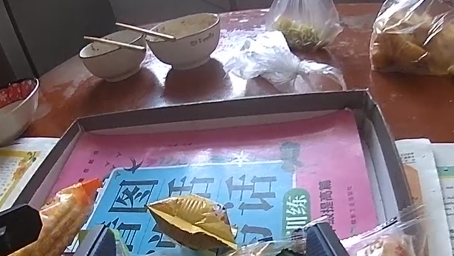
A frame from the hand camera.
How wide does the yellow snack pack at (x=193, y=220) measure? Approx. 1.2 inches.
